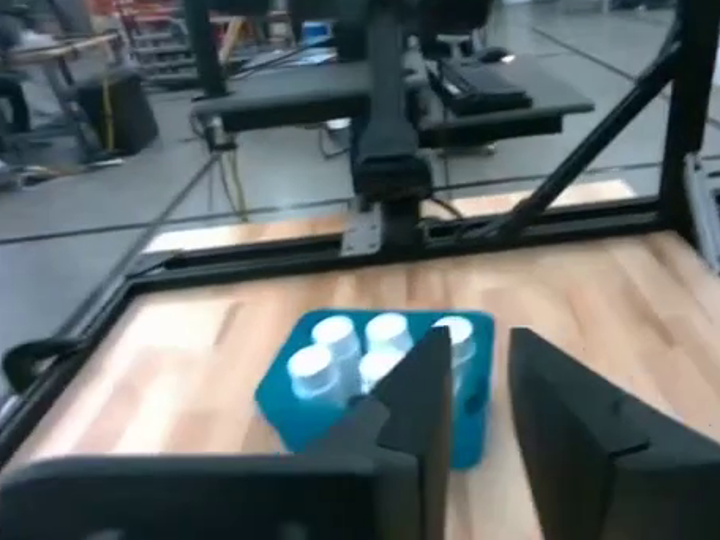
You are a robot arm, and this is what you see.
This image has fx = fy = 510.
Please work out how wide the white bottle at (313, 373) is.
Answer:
about 1.4 inches
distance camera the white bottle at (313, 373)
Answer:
about 15.8 inches
